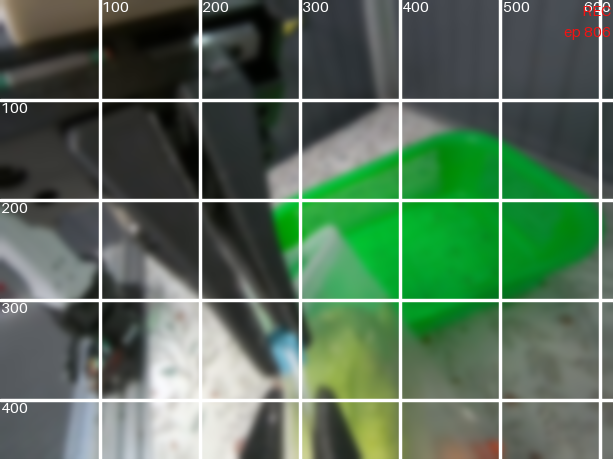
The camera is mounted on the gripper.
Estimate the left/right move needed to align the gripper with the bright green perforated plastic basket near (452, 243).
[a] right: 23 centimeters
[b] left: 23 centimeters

a

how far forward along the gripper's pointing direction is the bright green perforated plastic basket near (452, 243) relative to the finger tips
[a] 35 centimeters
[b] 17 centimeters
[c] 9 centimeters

a

